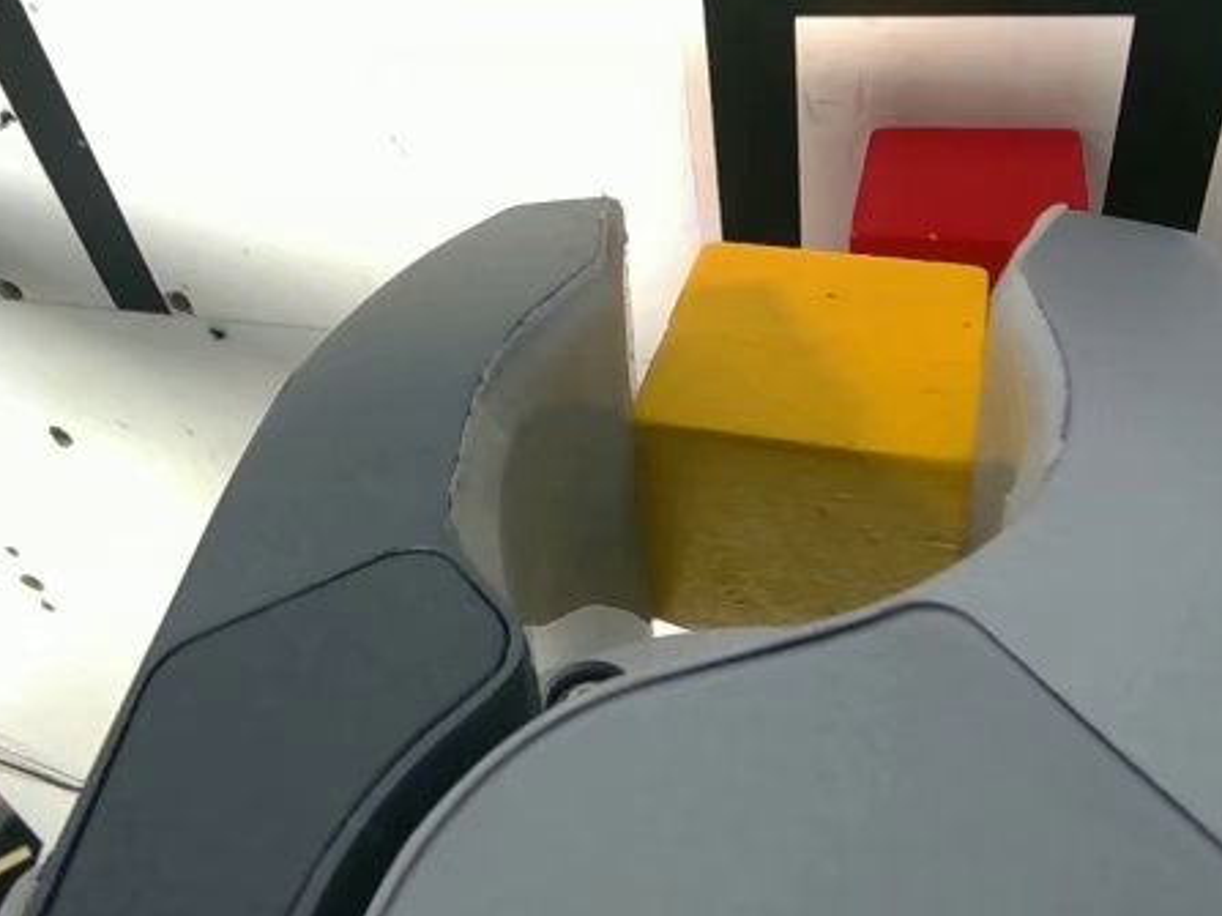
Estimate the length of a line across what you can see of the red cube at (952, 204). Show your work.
Real size ~ 3.9 cm
Edge pixels: (857, 202), (1084, 207)
Size in the image = sqrt((1084 - 857)**2 + (207 - 202)**2) = 227 px
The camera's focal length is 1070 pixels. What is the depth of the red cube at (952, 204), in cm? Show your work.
Depth = focal length * real size / size in the image = 1070 * 3.9 / 227 = 18.4 cm
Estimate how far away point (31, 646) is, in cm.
49.1
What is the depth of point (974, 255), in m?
0.181
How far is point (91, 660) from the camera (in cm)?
48.2
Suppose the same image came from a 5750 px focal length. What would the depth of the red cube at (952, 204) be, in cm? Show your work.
Depth = focal length * real size / size in the image = 5750 * 3.9 / 227 = 98.8 cm
